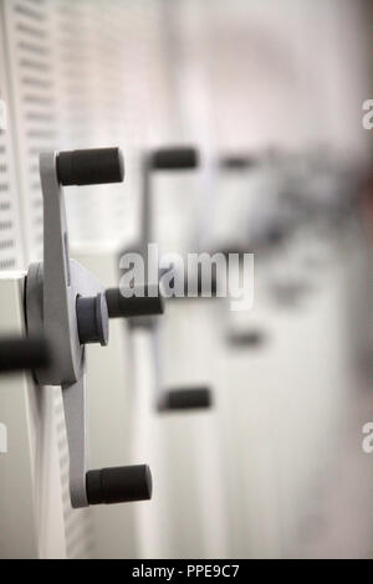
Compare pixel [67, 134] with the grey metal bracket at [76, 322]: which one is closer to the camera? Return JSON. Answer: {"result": "grey metal bracket at [76, 322]"}
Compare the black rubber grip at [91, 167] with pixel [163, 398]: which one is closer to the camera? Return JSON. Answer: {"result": "black rubber grip at [91, 167]"}
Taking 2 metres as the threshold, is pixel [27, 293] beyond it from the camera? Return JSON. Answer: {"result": false}
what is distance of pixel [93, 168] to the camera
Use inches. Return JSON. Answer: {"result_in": 51.4}
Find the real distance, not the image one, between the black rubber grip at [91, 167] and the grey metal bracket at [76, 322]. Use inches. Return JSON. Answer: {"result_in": 7.2}
